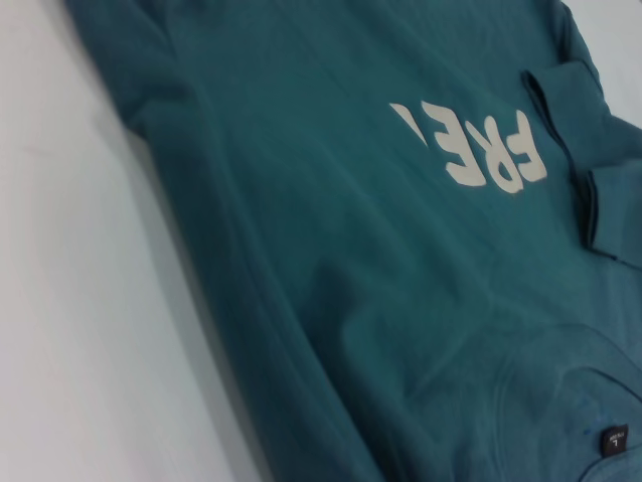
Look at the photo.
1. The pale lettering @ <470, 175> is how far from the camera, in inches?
13.6 inches
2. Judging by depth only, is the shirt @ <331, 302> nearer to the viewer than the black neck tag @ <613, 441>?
Yes
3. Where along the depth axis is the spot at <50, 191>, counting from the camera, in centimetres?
19.1 centimetres
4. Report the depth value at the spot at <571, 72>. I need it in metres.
0.473 metres
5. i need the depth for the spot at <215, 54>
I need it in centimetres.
24.5 centimetres
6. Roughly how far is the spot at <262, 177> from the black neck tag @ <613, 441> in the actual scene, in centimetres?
22.6 centimetres
